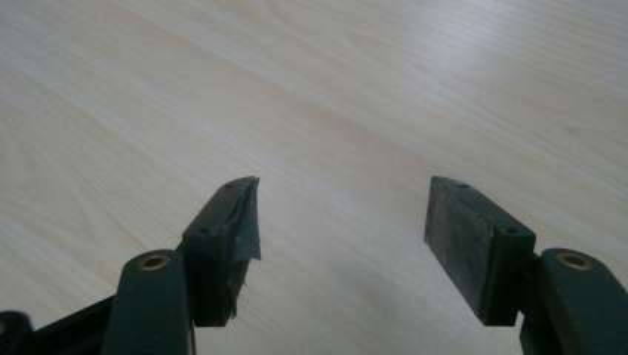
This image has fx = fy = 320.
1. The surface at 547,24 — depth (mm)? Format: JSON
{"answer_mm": 207}
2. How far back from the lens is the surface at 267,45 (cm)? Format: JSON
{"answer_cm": 21.2}
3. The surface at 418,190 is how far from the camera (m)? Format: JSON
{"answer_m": 0.166}
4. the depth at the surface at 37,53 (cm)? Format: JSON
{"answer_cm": 21.5}
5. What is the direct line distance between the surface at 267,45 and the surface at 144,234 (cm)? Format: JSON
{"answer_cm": 13.8}
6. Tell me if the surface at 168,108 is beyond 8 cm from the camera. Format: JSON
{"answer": true}
